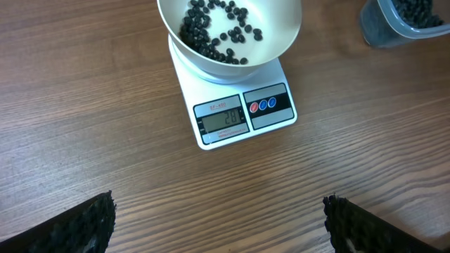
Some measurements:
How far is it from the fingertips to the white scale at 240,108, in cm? 23.2 centimeters
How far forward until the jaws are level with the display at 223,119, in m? 0.214 meters
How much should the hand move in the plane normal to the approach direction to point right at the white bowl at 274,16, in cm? Right by 6.7 centimeters and up by 7.1 centimeters
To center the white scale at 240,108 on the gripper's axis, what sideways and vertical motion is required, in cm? Right by 2.0 centimeters and down by 4.5 centimeters
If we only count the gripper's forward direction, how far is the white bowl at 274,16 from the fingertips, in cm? 27.3 centimeters
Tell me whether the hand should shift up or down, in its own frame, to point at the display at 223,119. Down
